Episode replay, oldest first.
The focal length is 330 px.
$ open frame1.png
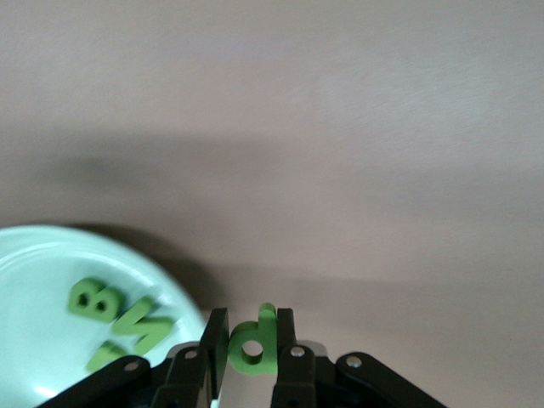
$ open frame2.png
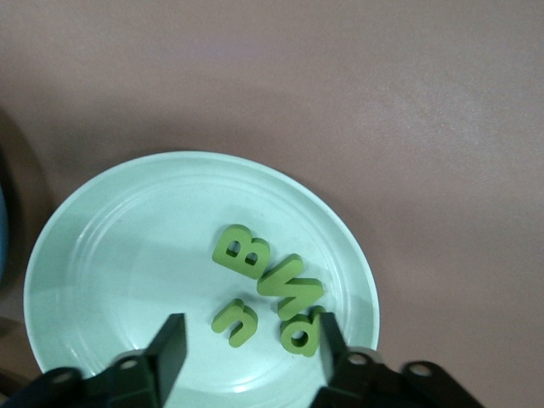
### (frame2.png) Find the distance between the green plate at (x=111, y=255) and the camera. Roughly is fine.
20 centimetres

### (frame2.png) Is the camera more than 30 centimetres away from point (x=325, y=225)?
No

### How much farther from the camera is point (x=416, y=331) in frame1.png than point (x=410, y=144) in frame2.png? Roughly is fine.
4 centimetres

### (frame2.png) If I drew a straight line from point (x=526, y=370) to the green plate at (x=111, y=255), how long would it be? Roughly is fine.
28 centimetres

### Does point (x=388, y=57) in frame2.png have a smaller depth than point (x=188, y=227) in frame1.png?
Yes

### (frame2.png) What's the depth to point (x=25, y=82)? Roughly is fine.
19 centimetres

